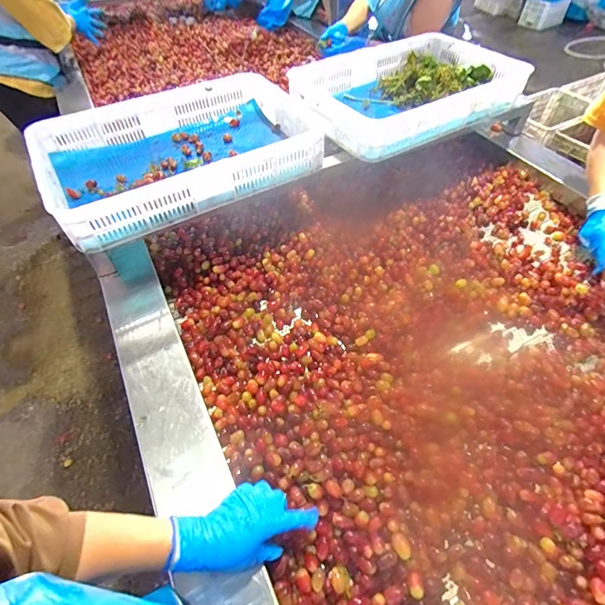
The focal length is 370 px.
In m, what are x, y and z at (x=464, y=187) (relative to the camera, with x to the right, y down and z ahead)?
(0.482, -0.343, 1.101)

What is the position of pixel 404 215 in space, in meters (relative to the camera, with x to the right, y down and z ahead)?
(0.280, -0.237, 1.014)

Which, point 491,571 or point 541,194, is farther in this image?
point 541,194

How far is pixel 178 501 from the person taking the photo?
573 millimetres

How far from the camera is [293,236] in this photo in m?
0.964

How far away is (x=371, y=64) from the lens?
1.216m

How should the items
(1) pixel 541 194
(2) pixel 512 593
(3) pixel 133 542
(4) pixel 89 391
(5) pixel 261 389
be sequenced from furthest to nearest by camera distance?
1. (4) pixel 89 391
2. (1) pixel 541 194
3. (5) pixel 261 389
4. (2) pixel 512 593
5. (3) pixel 133 542

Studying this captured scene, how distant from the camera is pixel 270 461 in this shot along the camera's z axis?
1.997 feet

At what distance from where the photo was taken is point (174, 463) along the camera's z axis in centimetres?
58.8

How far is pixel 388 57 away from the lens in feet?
4.069

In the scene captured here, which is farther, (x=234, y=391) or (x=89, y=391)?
(x=89, y=391)

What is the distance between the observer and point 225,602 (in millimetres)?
479

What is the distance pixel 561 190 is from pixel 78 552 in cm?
134.8

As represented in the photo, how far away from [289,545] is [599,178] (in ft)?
3.515

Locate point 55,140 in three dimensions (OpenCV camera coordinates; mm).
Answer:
(-593, -390, 888)

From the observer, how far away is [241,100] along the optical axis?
3.571ft

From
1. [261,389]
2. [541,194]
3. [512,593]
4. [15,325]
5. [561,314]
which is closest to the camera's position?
[512,593]

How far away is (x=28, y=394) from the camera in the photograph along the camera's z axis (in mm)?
1576

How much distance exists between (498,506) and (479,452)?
0.082m

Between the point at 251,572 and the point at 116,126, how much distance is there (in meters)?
1.028

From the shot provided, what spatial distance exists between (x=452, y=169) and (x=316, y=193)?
1.456ft

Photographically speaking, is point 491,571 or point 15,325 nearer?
point 491,571

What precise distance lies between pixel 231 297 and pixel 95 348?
3.893ft
